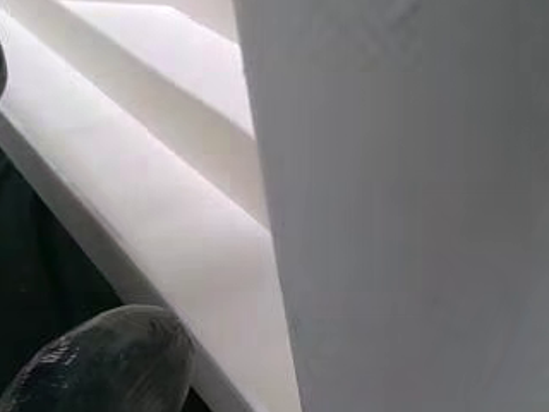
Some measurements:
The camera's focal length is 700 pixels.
Which has the larger distance to the camera, pixel [431, 277] or pixel [108, 383]?

pixel [108, 383]

From the camera, how far is pixel [326, 236]?

55 millimeters

Looking at this photo, what's the depth of pixel [47, 405]?

65 millimeters

the depth at pixel [117, 313]?

89 millimeters

